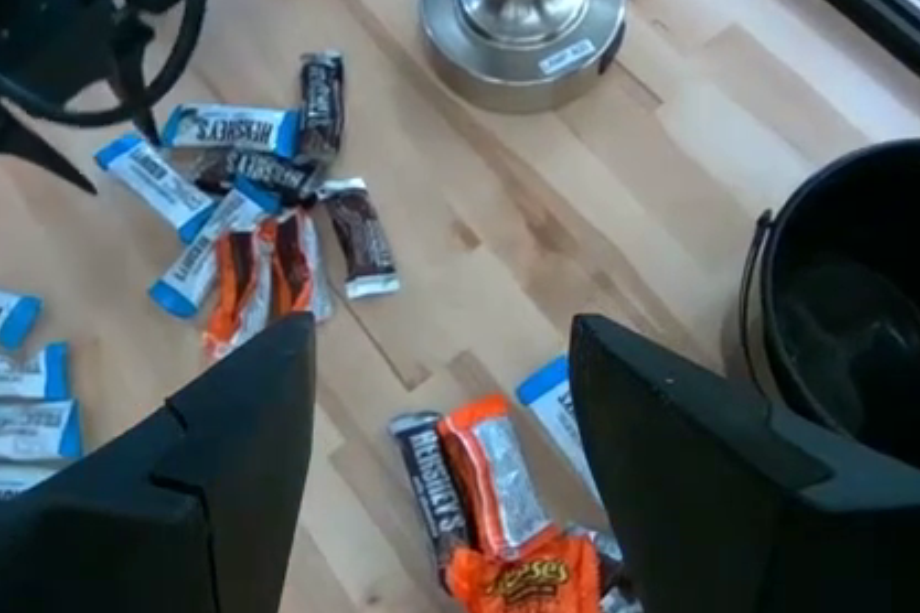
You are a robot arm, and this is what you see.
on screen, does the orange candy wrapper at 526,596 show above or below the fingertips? below
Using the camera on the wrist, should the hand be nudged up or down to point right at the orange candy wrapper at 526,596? down
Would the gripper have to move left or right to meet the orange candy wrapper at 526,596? right
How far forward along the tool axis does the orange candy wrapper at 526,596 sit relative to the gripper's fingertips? 6.5 inches
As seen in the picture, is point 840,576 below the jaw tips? yes
